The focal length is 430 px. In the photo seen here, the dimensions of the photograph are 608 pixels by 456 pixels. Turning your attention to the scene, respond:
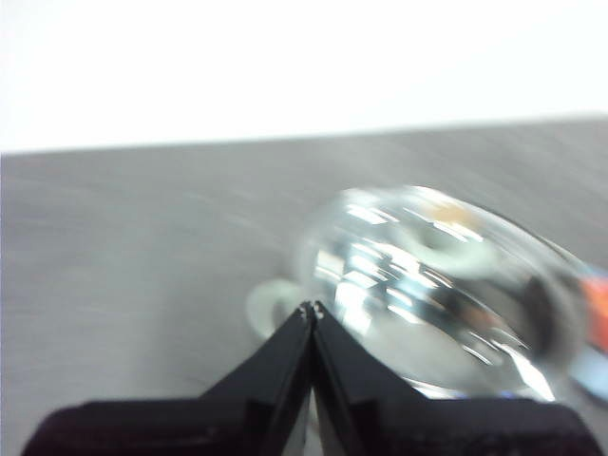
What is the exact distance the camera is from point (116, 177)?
0.73m

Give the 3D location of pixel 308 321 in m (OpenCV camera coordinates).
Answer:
(-0.001, 0.025, 0.114)

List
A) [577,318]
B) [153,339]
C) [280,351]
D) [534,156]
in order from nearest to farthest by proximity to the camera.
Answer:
[280,351], [577,318], [153,339], [534,156]

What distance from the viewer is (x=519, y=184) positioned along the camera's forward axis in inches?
30.63

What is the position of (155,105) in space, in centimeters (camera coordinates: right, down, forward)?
(-28.0, -22.1, 78.0)

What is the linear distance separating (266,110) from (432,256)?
23.04 inches

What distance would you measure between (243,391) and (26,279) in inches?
21.92

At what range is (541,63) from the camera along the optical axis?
3.024ft

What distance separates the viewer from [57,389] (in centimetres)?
41.2

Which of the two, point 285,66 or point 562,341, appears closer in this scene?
point 562,341

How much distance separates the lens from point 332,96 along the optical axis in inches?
33.41

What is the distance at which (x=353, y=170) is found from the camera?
2.585 ft

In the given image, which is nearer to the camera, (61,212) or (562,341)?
(562,341)

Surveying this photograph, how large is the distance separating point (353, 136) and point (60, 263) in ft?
1.94

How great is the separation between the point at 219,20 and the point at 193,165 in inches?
9.68

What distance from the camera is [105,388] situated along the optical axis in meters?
0.42

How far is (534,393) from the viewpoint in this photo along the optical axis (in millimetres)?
353
